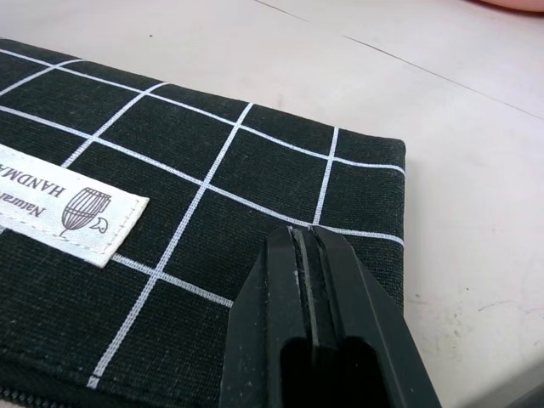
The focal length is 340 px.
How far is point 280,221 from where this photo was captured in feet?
0.364

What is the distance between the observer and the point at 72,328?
78mm

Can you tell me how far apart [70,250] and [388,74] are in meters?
0.209

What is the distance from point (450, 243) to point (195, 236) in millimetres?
97

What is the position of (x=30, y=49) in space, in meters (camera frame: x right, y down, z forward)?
(-0.107, -0.069, 0.149)

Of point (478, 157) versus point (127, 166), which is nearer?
point (127, 166)

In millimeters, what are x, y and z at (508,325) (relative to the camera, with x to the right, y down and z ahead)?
(79, 40, 109)

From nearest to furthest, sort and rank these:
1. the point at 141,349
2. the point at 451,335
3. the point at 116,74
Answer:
the point at 141,349, the point at 451,335, the point at 116,74

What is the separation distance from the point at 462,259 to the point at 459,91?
0.140 m

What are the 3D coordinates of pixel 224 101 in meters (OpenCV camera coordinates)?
(-0.019, -0.044, 0.145)

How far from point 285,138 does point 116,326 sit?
9.1 centimetres

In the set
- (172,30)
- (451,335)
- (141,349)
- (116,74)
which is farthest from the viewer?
(172,30)

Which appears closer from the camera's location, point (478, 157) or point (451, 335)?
point (451, 335)

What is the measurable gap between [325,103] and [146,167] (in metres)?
0.113

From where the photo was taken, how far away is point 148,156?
117 mm

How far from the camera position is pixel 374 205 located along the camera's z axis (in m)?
0.122

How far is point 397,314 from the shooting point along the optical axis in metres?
0.063

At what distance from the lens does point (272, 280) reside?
70 millimetres

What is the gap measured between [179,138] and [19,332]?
7.6 centimetres

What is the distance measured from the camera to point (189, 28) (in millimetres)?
229

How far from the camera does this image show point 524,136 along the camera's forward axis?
187 mm

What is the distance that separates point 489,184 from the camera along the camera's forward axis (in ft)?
0.508

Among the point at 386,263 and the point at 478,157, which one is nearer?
the point at 386,263
